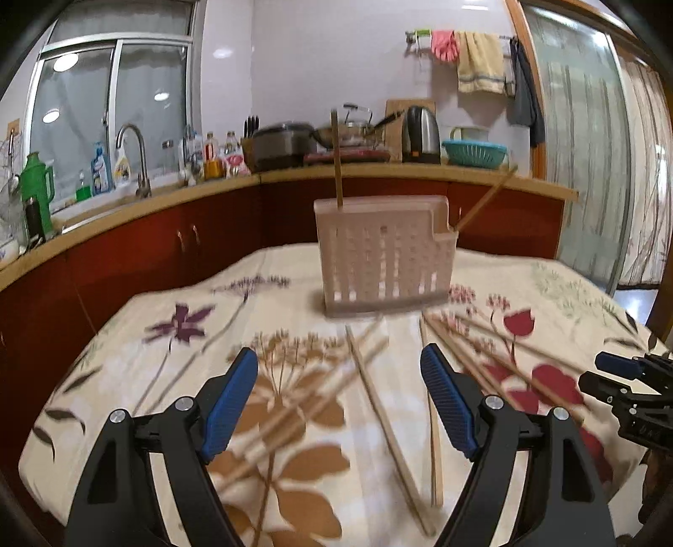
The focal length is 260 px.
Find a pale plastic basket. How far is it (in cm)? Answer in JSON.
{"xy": [385, 257], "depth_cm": 30.5}
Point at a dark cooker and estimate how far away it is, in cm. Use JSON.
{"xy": [286, 145], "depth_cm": 100.6}
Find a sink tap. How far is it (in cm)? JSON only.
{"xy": [144, 167], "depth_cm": 83.3}
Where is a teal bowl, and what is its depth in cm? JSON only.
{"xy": [474, 154], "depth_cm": 79.6}
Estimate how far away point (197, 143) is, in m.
1.050
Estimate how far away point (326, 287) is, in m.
0.325
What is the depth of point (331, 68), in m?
1.096
